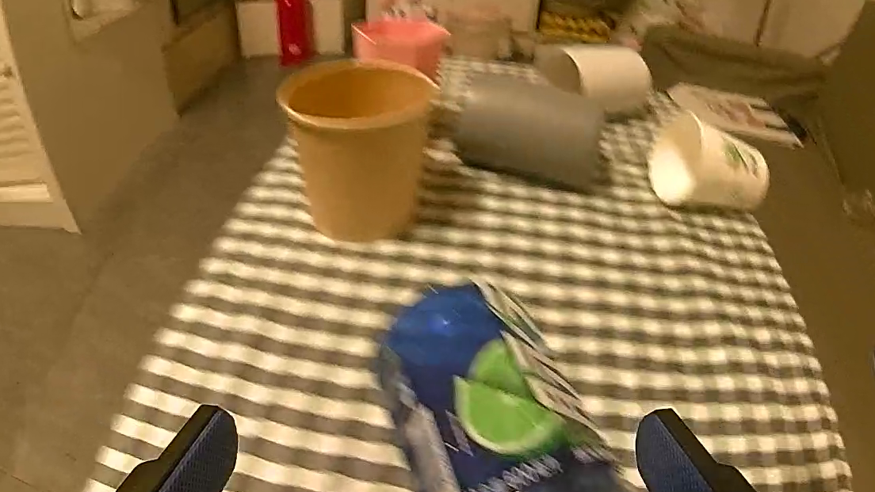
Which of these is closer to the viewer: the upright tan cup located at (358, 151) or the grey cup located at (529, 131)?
upright tan cup
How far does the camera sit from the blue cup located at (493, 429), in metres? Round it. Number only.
0.14
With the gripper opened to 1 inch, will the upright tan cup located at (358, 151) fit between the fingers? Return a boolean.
false
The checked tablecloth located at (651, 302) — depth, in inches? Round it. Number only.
11
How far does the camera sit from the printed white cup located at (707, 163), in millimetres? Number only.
300
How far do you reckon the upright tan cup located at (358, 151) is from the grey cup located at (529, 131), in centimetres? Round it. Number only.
13
